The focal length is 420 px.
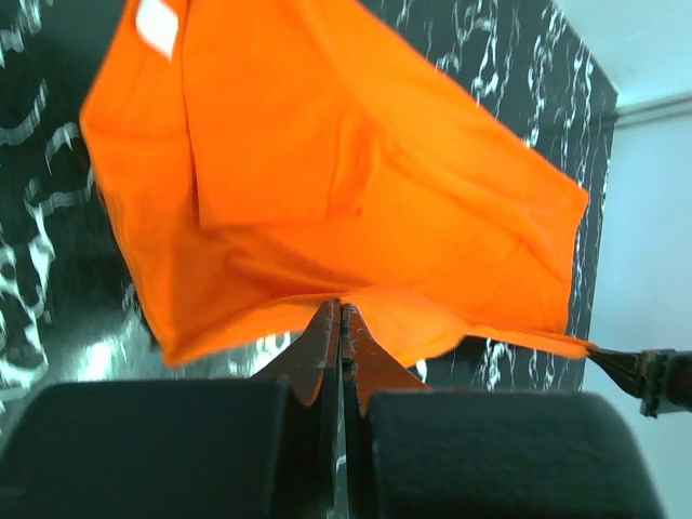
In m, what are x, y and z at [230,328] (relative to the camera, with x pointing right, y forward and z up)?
(-0.076, 0.274, -0.042)

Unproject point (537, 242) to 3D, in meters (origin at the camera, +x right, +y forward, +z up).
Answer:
(0.249, 0.549, 0.027)

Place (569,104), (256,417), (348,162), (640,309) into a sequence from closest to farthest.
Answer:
(256,417) < (348,162) < (569,104) < (640,309)

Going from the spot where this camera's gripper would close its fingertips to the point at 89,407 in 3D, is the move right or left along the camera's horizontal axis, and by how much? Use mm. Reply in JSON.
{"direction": "left", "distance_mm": 18}

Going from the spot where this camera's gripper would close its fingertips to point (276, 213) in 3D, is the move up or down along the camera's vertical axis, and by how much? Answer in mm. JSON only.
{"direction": "up", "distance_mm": 56}

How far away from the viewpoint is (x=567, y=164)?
0.62 meters

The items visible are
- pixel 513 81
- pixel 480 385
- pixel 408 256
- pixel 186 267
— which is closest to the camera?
pixel 186 267

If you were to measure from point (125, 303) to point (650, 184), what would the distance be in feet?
2.71

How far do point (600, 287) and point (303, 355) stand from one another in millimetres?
749

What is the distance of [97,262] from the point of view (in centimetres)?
24.8

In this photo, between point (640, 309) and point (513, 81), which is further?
point (640, 309)

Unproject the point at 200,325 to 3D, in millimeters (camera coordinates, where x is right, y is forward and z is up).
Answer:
(-96, 275, -41)

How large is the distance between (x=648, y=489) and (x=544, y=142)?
2.068 ft

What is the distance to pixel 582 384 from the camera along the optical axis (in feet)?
2.17

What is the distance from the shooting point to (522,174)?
0.53 m

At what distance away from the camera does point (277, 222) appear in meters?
0.31

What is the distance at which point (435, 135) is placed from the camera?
42.6 centimetres

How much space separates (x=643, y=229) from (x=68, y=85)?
816 mm

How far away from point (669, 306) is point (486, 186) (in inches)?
16.47

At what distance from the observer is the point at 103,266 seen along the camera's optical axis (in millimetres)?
250

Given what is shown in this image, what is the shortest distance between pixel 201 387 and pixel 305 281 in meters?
0.29

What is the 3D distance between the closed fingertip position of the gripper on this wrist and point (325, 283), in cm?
18.8

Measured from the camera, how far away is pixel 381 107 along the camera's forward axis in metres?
0.38

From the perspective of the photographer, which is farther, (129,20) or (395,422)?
(129,20)

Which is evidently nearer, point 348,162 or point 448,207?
point 348,162

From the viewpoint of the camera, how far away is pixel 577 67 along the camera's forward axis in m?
0.64

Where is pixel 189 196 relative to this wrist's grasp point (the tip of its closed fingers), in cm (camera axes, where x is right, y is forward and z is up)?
(-10.1, 12.4, 6.3)
